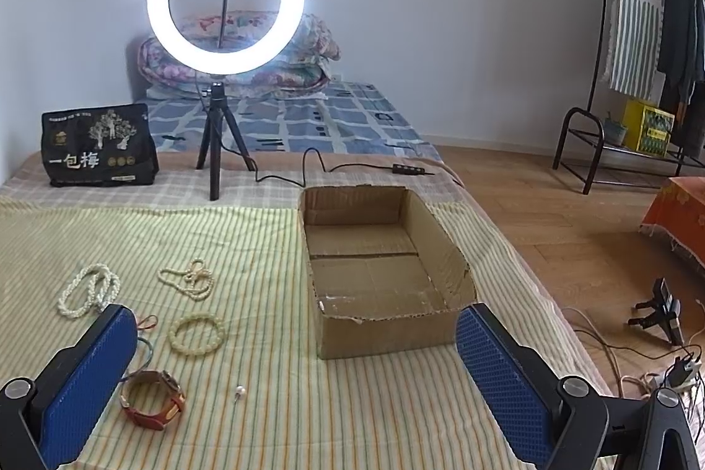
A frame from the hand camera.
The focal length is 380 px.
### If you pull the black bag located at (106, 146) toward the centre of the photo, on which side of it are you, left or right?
Right

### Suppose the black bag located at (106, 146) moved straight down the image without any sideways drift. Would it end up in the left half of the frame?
Yes

